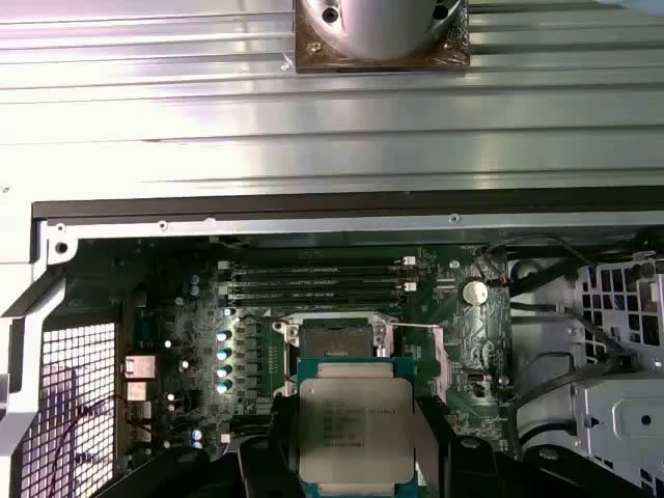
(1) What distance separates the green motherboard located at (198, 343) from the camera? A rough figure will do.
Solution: 336 mm
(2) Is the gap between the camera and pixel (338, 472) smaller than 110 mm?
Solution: no
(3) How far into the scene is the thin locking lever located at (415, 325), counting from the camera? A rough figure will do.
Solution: 328 mm
